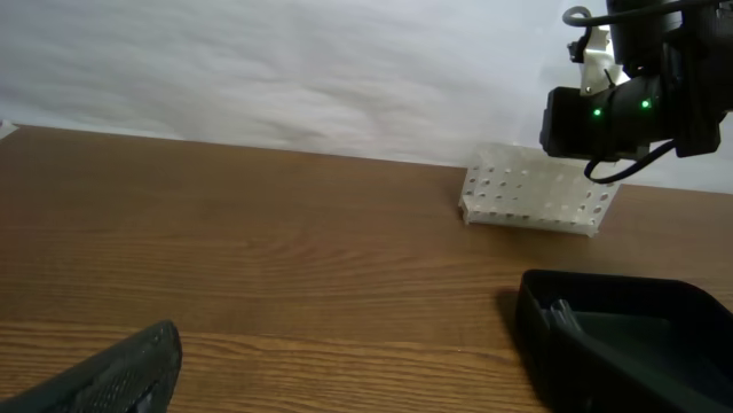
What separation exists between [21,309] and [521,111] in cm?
66.1

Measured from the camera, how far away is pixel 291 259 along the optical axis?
0.391m

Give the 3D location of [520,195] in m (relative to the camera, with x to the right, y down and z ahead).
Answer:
(0.203, -0.016, 0.467)

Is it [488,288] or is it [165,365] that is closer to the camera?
[165,365]

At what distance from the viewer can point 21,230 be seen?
0.384m

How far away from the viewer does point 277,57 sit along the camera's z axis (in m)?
0.556

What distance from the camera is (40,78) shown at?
1.867 ft

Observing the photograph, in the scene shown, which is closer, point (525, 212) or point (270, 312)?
point (270, 312)

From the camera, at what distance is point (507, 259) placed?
0.431 m

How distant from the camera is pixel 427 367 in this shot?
0.294m

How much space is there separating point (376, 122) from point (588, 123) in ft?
1.083

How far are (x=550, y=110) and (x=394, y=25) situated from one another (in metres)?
0.275

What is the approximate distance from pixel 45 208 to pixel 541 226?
60.4 cm

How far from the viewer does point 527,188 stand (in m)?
0.462

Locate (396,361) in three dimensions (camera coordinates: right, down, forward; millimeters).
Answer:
(30, 123, 295)

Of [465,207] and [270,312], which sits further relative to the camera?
[465,207]

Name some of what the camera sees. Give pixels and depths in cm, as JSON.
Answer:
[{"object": "white rack", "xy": [533, 197], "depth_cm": 46.8}]

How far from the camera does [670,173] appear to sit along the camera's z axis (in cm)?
65.7
